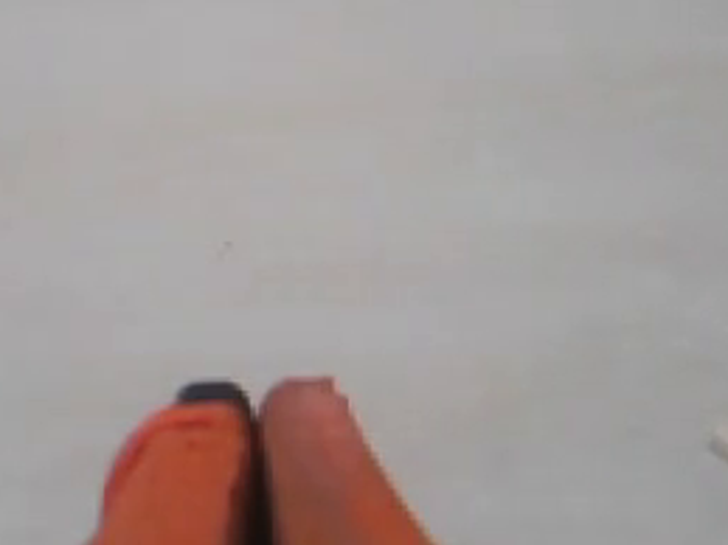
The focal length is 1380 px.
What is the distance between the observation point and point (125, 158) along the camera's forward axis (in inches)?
20.41

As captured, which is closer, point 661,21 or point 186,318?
point 186,318

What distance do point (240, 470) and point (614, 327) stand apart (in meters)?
0.355

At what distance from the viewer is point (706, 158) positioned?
52.2 cm

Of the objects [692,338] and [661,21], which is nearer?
[692,338]

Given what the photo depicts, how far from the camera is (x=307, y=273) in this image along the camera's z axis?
46.3 cm

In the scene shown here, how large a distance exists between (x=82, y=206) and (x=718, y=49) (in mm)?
279

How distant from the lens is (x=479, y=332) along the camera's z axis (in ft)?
1.447

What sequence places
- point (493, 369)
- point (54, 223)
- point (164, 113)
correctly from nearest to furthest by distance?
point (493, 369)
point (54, 223)
point (164, 113)

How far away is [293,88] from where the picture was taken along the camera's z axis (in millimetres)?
563

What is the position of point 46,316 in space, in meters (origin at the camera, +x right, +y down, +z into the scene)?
(-0.102, 0.014, 0.443)

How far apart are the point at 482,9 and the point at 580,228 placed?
173 millimetres

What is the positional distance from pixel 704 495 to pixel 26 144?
28.1 cm

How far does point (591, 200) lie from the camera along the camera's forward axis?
500 millimetres

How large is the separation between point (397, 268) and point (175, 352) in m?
0.082

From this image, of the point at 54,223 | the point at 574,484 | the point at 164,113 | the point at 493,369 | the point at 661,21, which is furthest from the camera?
the point at 661,21

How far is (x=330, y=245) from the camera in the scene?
1.562 feet

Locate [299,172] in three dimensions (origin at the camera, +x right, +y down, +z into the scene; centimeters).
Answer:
(-2.4, -3.7, 51.3)

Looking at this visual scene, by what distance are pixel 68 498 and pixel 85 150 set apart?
0.180 meters

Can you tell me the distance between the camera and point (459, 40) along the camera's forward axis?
597 millimetres

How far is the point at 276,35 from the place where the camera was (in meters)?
0.601

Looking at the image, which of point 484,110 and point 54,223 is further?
point 484,110

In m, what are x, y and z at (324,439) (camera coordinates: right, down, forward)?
(-0.003, 0.012, 0.106)
